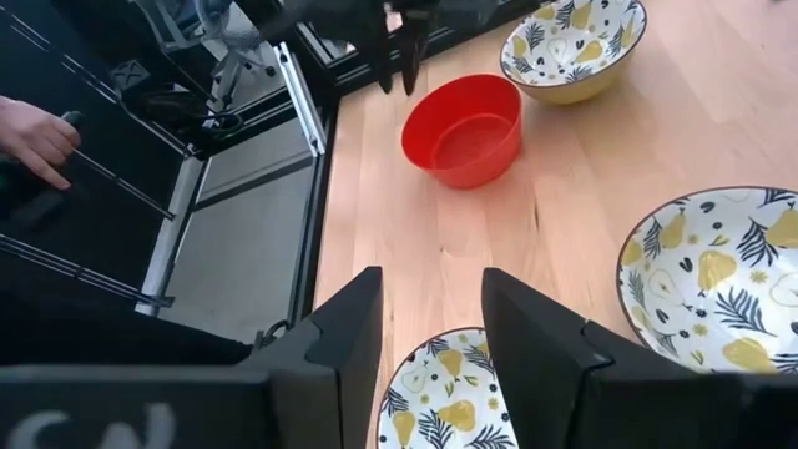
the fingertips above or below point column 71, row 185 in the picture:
below
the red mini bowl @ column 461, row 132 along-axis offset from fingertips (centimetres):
37
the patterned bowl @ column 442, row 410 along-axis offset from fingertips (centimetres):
13
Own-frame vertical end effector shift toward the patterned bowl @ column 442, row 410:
down
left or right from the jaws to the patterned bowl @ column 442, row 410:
right
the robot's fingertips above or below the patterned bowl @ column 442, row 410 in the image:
above
